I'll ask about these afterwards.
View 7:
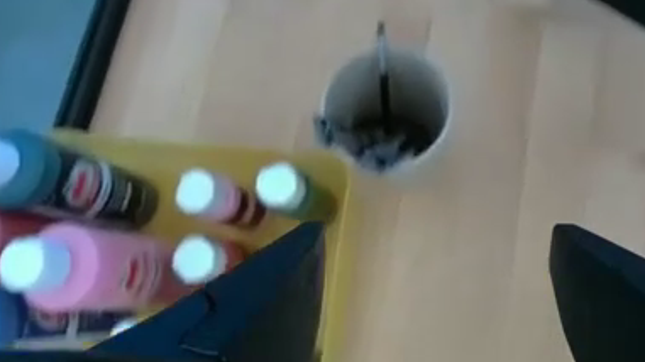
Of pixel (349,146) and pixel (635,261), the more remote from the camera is pixel (349,146).
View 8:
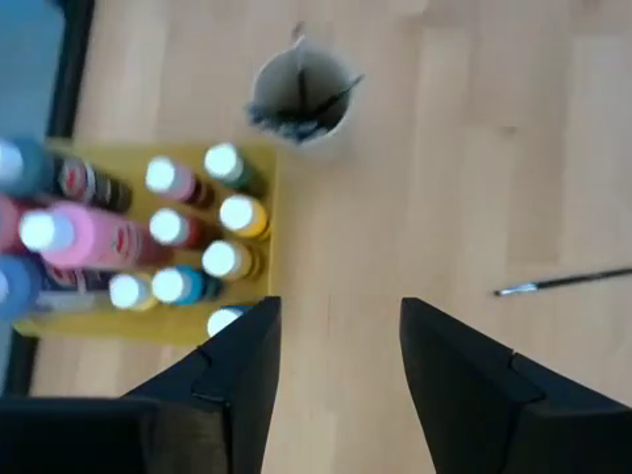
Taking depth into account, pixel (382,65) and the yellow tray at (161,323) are 35 cm apart.
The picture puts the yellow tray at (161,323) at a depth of 44 cm.
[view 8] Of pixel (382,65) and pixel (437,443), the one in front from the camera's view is pixel (437,443).
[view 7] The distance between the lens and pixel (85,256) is 33 cm.
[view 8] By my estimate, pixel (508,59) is 43 cm from the camera.
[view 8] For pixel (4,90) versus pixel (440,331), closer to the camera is pixel (440,331).
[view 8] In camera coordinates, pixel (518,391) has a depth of 6 cm.
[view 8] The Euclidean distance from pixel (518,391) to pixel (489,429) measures 1 cm.
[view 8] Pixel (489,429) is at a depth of 7 cm.
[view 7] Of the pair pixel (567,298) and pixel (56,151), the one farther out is pixel (56,151).
